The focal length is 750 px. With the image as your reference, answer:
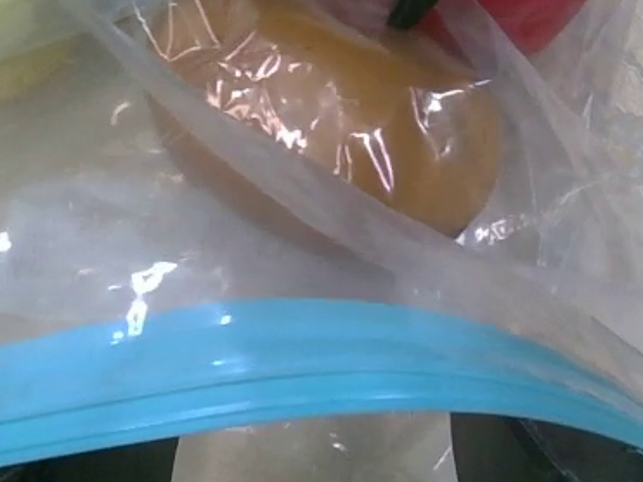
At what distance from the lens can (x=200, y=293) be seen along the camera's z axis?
176mm

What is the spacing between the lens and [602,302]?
195 mm

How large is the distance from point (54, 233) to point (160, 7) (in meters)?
0.06

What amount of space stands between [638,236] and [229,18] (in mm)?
125

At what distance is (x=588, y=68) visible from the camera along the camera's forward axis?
0.23 m

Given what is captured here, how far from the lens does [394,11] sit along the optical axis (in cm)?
15.7

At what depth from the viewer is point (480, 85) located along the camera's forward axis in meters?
0.16

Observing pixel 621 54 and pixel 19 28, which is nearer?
pixel 19 28

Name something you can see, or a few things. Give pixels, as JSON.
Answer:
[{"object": "smooth teal-blue zip strip", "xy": [129, 392]}]

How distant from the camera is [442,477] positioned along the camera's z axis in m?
0.18

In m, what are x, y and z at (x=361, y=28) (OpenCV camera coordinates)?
(0.009, -0.046, 0.161)

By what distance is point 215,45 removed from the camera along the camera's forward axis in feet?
0.53

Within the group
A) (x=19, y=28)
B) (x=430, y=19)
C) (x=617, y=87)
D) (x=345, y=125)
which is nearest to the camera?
(x=345, y=125)

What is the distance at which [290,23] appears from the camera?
0.16 meters

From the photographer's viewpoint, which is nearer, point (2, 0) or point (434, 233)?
point (434, 233)

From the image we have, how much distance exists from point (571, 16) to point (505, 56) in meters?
0.02

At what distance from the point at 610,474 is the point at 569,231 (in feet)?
0.42

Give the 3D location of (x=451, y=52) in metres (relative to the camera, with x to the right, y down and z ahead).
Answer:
(0.030, -0.043, 0.168)
